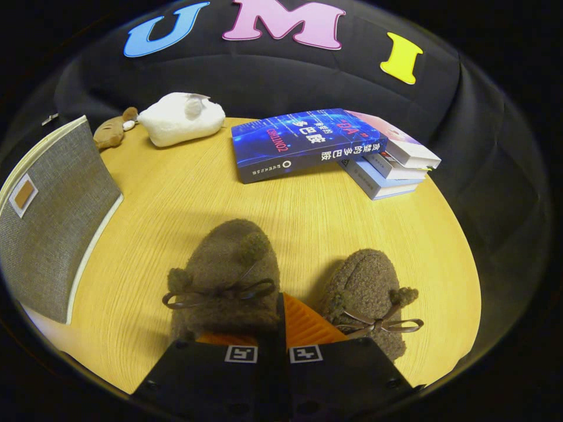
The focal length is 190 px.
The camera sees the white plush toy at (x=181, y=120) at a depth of 0.300 m.
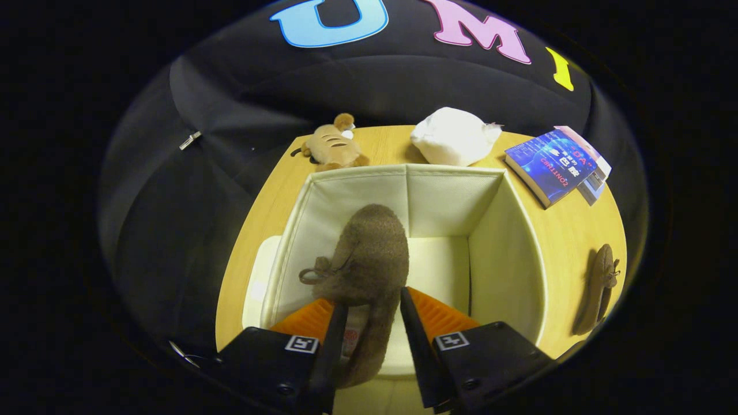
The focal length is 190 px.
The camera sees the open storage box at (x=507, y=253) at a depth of 0.138 m.
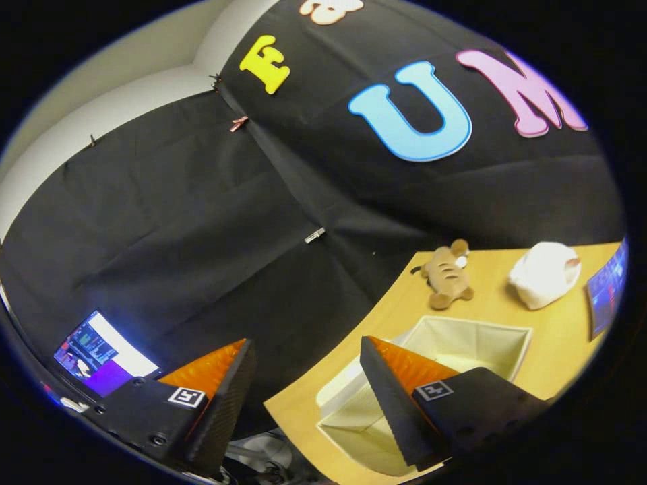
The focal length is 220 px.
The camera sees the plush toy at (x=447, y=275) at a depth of 0.505 m.
